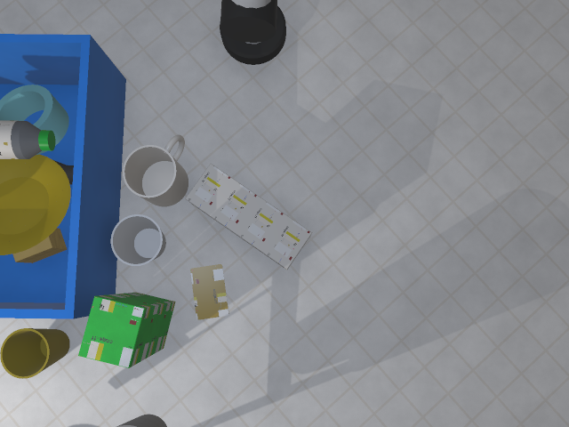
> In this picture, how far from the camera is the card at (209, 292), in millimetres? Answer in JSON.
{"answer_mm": 877}
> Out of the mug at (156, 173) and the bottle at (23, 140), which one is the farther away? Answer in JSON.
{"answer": "mug"}
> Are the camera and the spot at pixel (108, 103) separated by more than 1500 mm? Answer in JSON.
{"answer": false}
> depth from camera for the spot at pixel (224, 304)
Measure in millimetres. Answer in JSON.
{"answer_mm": 875}
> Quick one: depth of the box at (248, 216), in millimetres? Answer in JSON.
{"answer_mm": 821}
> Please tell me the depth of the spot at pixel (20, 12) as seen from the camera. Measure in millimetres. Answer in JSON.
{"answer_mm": 940}
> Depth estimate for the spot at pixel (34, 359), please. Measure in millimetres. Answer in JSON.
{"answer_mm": 833}
